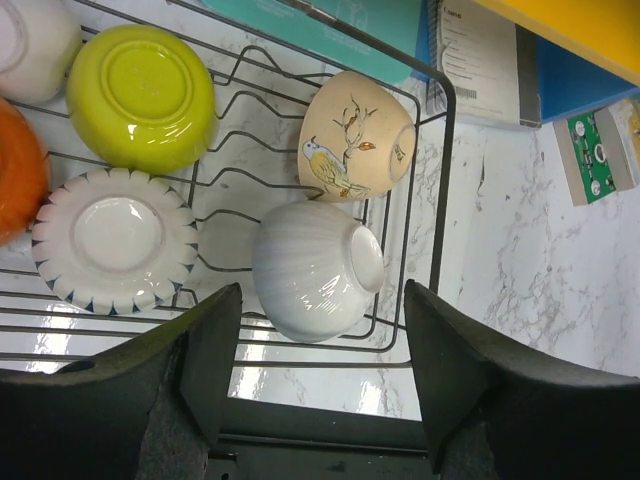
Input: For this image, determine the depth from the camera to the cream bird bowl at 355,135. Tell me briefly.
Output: Approximately 11.5 inches.
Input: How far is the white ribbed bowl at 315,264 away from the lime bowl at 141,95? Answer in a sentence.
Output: That's roughly 6.6 inches.
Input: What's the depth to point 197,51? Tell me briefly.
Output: Close to 14.0 inches.
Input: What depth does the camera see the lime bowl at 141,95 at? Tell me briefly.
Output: Close to 10.6 inches.
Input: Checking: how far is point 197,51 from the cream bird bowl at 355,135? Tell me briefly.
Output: 7.1 inches
